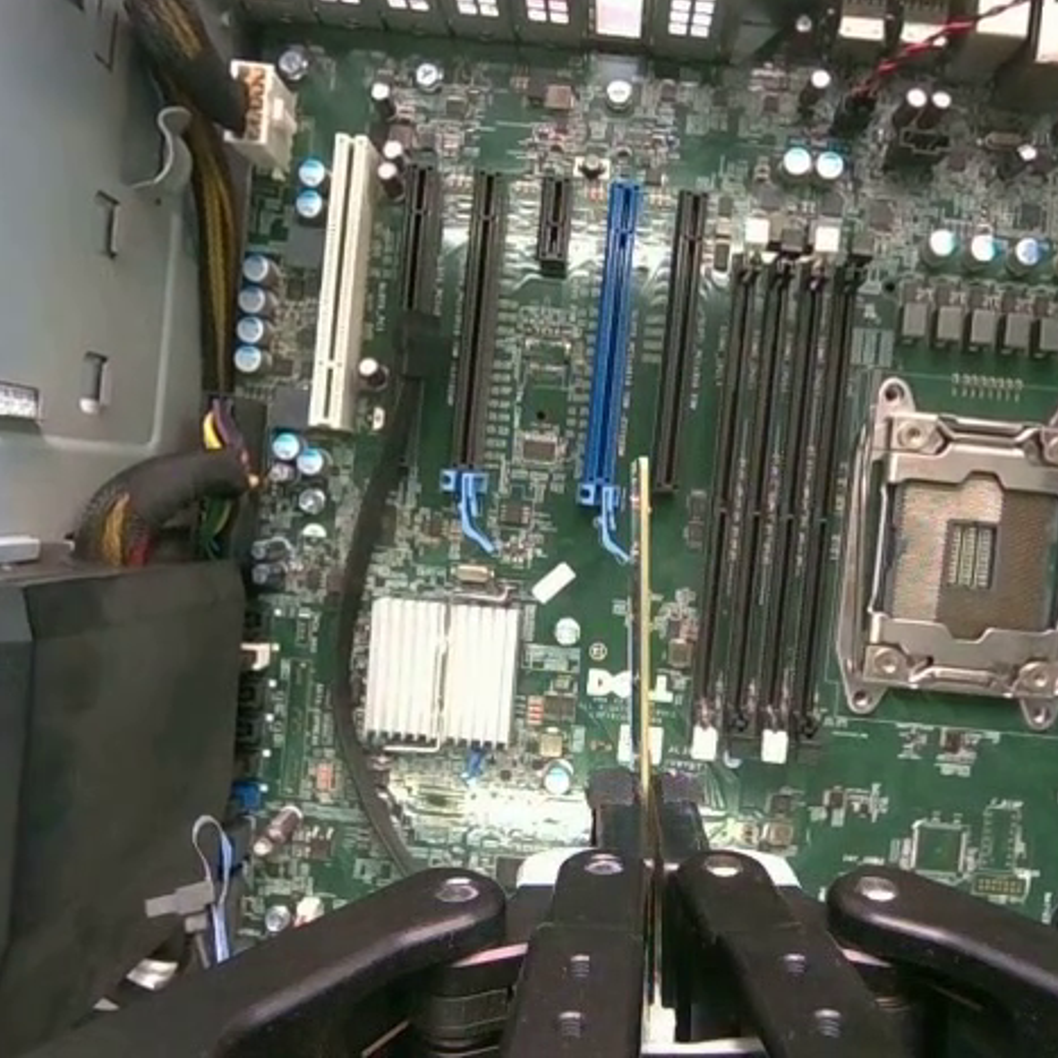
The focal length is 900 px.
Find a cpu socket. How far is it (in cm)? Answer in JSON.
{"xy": [973, 513], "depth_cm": 27.3}
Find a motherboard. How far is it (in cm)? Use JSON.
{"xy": [821, 399], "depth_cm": 27.3}
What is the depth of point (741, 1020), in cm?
8.4
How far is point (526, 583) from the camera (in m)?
0.277
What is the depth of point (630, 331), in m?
0.273
